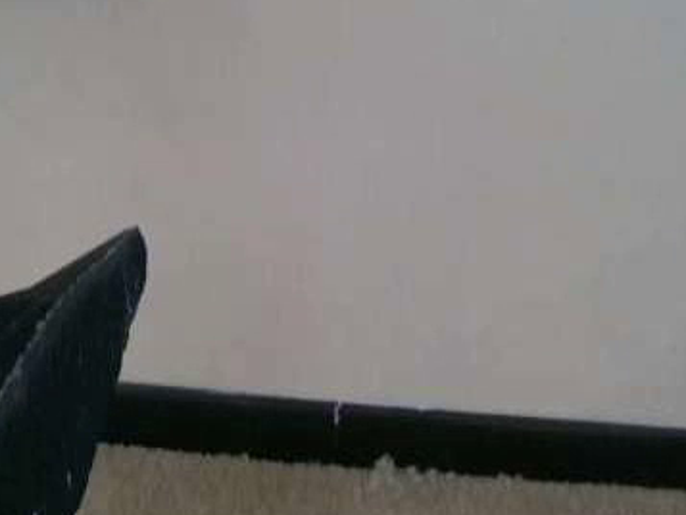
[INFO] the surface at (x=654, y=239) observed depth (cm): 49
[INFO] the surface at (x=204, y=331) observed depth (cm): 54
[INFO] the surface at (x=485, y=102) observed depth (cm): 45
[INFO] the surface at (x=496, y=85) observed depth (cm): 45
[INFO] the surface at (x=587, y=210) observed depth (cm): 48
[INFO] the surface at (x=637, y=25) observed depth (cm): 43
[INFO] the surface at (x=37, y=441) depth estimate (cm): 8
